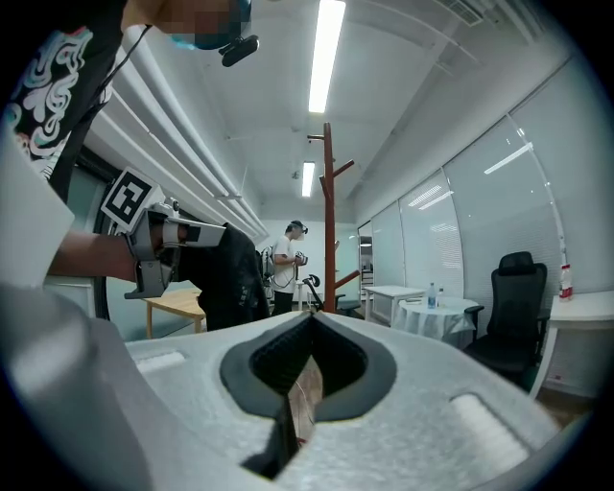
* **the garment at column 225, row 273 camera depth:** 0.17 m
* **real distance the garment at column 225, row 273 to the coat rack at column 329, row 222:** 0.37 m
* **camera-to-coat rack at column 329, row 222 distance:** 0.48 m
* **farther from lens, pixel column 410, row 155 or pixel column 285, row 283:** pixel column 410, row 155
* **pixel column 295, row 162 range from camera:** 2.98 m
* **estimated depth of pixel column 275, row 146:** 2.48 m
